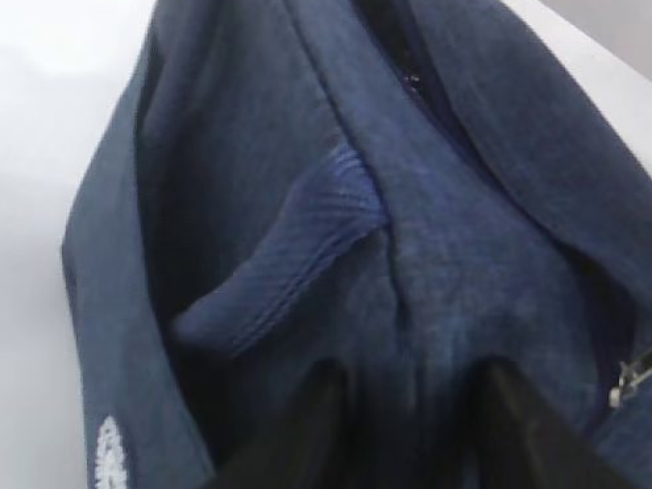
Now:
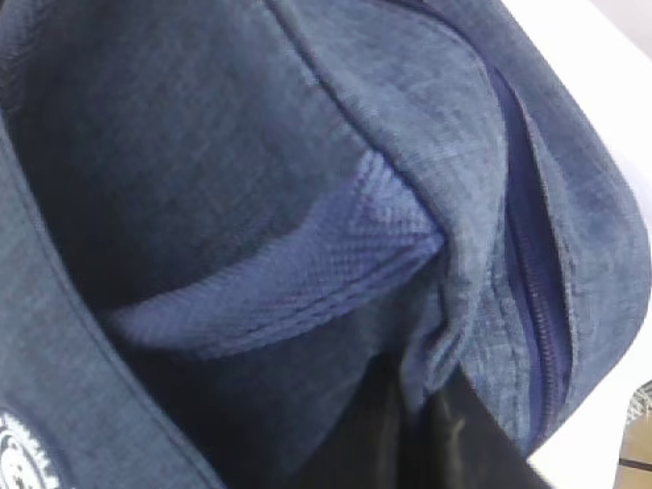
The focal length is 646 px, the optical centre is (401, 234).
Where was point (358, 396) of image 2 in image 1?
on the gripper
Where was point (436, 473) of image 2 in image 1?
on the gripper
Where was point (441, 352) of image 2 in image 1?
moved
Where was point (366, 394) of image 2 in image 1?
on the gripper
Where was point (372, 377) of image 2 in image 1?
on the gripper
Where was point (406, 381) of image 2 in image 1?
on the gripper
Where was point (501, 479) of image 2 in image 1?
on the gripper
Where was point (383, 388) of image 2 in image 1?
on the gripper
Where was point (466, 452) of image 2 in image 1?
on the gripper
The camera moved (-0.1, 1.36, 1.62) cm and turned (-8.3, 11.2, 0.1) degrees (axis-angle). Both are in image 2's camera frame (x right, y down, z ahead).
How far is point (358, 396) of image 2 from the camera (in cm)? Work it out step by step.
Same point in image 1: it moves with the camera, so can't triangulate
Depth by eye: about 10.0 cm
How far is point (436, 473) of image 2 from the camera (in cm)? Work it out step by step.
Same point in image 1: it moves with the camera, so can't triangulate
Depth by eye: about 8.6 cm
